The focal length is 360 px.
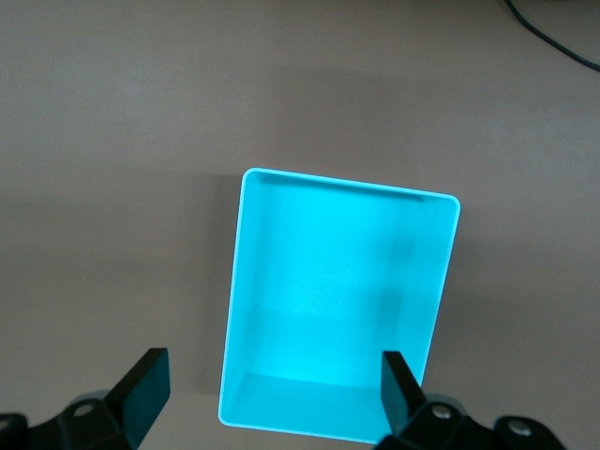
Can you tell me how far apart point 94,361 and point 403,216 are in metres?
0.494

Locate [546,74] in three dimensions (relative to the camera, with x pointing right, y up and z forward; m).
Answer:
(0.310, 0.194, 0.457)

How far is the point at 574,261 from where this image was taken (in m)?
0.494

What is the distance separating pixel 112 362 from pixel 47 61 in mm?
422

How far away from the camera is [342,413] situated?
1.531ft

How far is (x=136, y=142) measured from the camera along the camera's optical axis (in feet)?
1.574

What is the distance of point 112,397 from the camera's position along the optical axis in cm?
11.4

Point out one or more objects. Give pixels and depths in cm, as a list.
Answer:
- bin [337, 300]: 50.5 cm

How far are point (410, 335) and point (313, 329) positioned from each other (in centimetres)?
13.3

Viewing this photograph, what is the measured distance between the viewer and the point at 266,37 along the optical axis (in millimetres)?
456

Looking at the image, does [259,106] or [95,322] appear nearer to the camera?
[259,106]

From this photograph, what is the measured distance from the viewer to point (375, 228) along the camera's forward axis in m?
0.489

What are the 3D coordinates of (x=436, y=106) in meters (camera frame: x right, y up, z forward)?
(0.173, 0.155, 0.466)

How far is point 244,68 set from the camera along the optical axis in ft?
1.517

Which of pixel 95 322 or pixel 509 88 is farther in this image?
pixel 95 322

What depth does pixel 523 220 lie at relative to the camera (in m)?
0.487

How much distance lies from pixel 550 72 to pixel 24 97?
68.2cm
